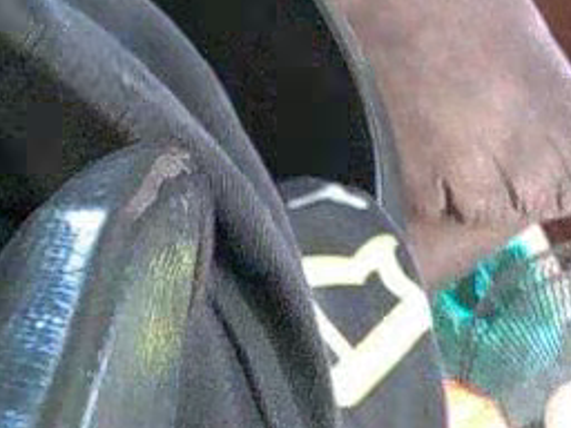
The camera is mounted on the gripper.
### I'd like to know which is nearer the camera: the spot at pixel (70, 59) or the spot at pixel (489, 177).
the spot at pixel (70, 59)

### Please estimate how far the spot at pixel (101, 117) lies from the spot at pixel (302, 304). No need to be exact.
44 mm

### Tell me the depth offset from the spot at pixel (45, 161) to the spot at pixel (302, 304). No need to be exact.
21 mm

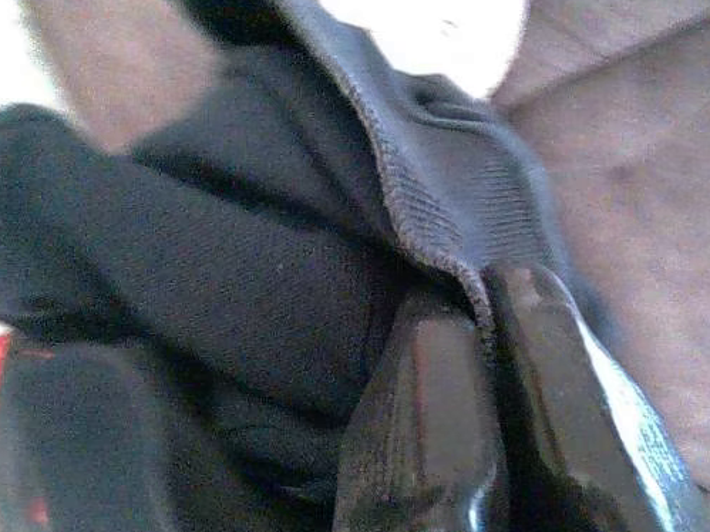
### I'd like to know which is nearer the camera: the spot at pixel (436, 7) or the spot at pixel (407, 300).
the spot at pixel (407, 300)

### Please estimate how far the spot at pixel (64, 154) lies from the spot at pixel (282, 261). No need to be exact.
43 mm

### Tell me the depth offset from the spot at pixel (457, 349) to the spot at pixel (64, 154). No need to be exact.
38 mm

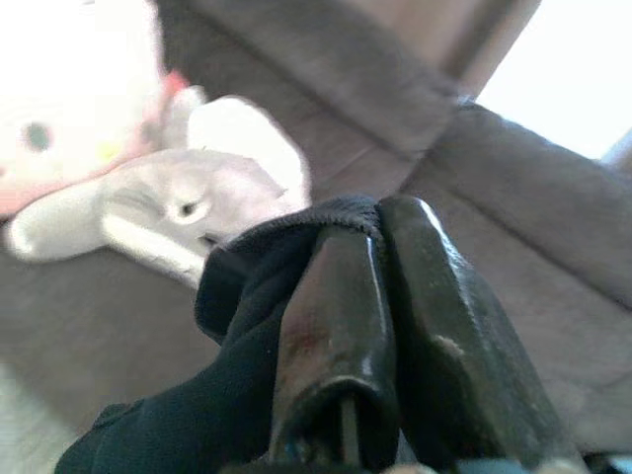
### I'd like to know which is nearer the camera: the spot at pixel (485, 72) or the spot at pixel (615, 194).
the spot at pixel (615, 194)

### Please estimate how far the spot at pixel (406, 228) lies from the spot at pixel (615, 194). No need to be exact.
976 mm

### Tell me the depth offset from the spot at pixel (406, 228) to the spot at pixel (615, 99). No need to be exact.
807 mm

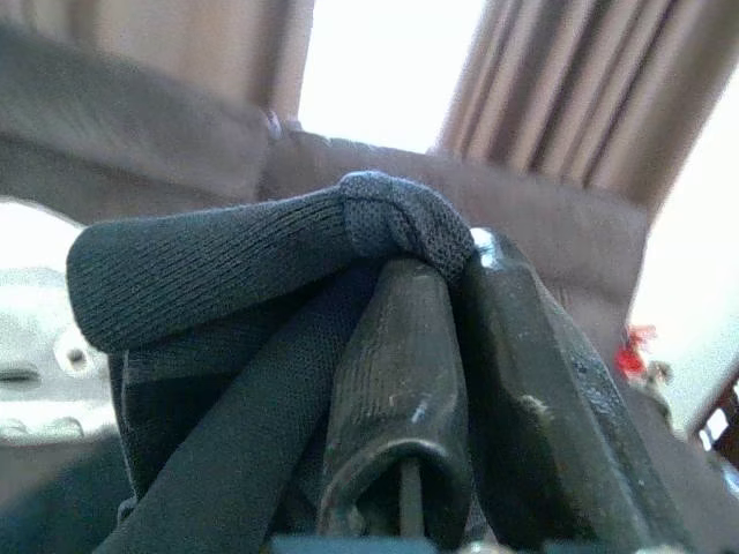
### I'd like to know which is nearer the camera: the spot at pixel (619, 127) or the spot at pixel (351, 233).
the spot at pixel (351, 233)

### Please estimate how far the spot at pixel (604, 230) lies from the spot at pixel (532, 312). No need to be exact.
956 mm

### Tell me the depth offset from the spot at pixel (532, 312) to the spot at pixel (268, 154). No need to be exact.
899 mm

